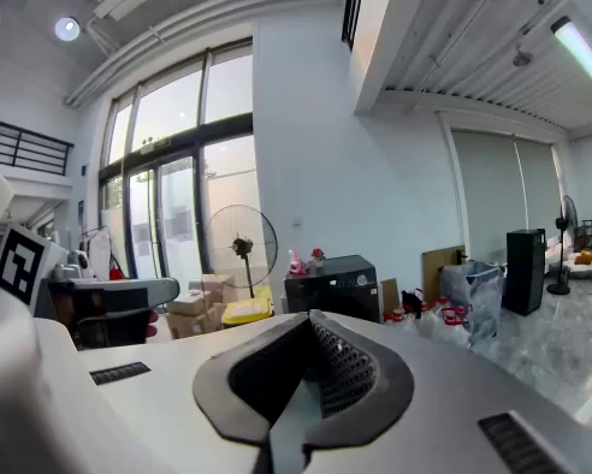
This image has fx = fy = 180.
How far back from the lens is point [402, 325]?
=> around 3.3 ft
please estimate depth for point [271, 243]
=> around 6.3 ft
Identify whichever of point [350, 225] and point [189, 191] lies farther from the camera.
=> point [189, 191]
